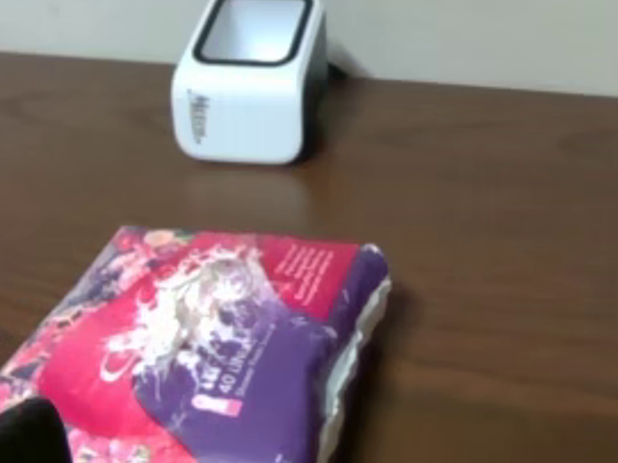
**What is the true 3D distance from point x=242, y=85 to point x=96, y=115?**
167 mm

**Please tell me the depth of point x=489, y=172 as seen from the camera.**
475 mm

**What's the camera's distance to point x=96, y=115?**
596 mm

